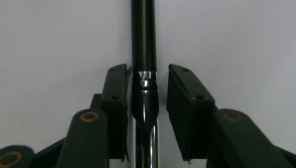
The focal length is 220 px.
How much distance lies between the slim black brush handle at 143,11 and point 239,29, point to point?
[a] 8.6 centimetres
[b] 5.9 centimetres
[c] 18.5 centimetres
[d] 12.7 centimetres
b
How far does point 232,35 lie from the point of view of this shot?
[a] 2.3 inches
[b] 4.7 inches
b
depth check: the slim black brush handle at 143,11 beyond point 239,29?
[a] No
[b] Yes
a
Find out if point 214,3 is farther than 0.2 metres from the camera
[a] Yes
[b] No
b
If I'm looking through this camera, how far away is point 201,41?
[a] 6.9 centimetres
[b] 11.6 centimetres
b
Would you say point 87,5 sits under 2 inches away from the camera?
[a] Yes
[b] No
b
